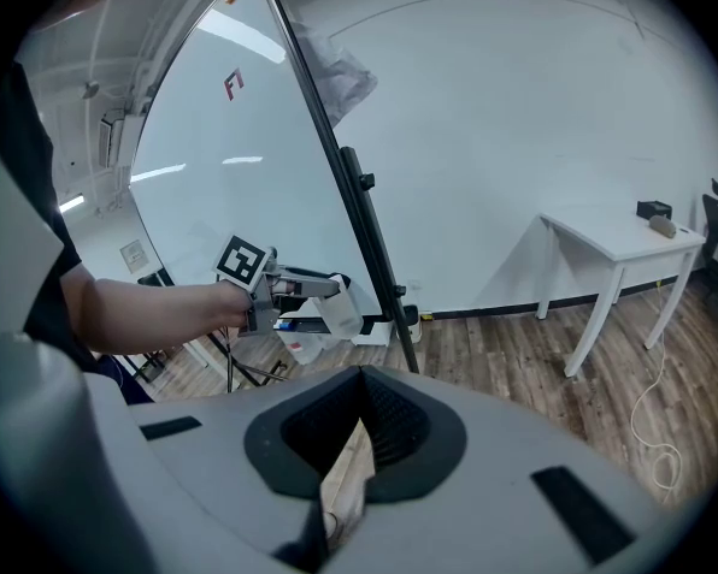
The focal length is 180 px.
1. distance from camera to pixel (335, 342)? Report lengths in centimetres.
162.3 centimetres
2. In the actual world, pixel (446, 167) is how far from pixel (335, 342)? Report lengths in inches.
62.2 inches
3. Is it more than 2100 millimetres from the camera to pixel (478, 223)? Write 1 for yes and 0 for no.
0
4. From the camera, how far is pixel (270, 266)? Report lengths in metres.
0.256 metres
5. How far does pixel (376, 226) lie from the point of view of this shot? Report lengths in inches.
11.4 inches
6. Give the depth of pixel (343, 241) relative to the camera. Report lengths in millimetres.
324 millimetres
